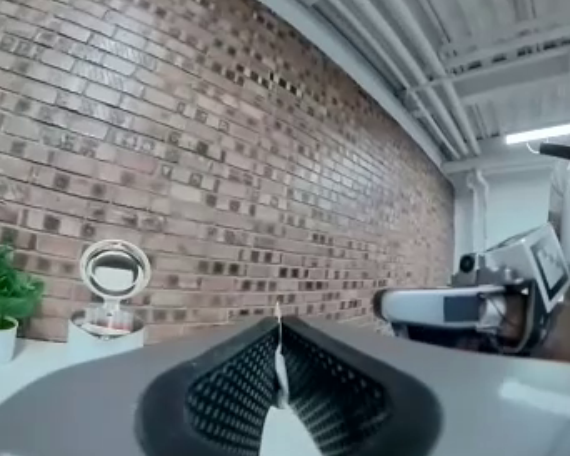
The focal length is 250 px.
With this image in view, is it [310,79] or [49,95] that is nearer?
[49,95]

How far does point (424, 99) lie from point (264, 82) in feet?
4.756

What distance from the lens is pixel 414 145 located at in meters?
2.078

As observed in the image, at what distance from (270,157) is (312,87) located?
0.513 meters

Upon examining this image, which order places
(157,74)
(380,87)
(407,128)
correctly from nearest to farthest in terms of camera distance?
(157,74)
(380,87)
(407,128)

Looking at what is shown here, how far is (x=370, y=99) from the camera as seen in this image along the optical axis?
1.585 meters

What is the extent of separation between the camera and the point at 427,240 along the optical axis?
90.28 inches

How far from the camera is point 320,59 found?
4.053ft

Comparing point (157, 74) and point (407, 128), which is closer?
point (157, 74)

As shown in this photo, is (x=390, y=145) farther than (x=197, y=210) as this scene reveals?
Yes

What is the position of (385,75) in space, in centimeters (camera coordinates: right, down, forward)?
(83.4, -119.1, 171.4)

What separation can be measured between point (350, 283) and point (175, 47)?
4.726 feet

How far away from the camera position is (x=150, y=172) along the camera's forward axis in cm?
71.9

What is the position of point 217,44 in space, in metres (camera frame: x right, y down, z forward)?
(-0.269, -0.740, 0.823)

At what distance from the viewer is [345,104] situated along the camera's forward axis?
54.53 inches

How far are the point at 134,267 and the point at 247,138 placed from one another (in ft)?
2.273

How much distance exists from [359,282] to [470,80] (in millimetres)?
1936

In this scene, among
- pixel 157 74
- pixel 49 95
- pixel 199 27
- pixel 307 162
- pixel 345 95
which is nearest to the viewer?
pixel 49 95

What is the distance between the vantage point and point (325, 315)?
130.7 centimetres

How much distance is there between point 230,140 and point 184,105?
21.9 cm

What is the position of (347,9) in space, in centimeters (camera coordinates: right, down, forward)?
(36.1, -115.4, 102.2)

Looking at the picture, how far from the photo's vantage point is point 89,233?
0.611 m

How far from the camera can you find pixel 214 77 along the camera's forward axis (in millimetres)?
831
